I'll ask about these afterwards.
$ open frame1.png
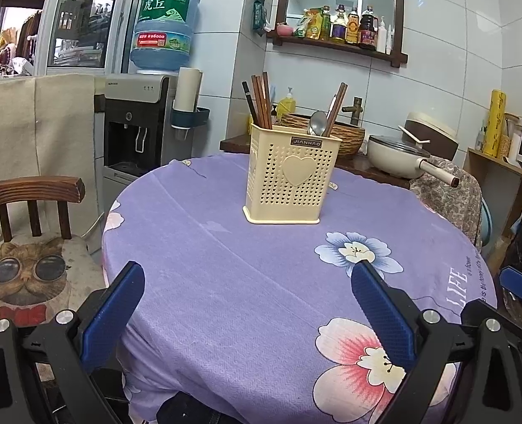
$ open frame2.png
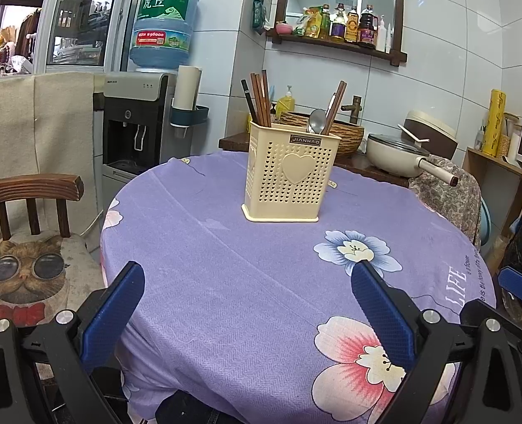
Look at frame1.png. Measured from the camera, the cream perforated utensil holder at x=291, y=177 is 0.401 meters away.
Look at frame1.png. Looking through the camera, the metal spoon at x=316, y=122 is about 0.435 meters away.
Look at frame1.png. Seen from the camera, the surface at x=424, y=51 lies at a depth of 0.995 meters.
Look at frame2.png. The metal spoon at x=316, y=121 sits 0.434 meters from the camera.
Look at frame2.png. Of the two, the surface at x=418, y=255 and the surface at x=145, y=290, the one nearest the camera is the surface at x=145, y=290.
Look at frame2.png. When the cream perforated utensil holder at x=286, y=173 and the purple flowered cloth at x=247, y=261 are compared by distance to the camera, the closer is the purple flowered cloth.
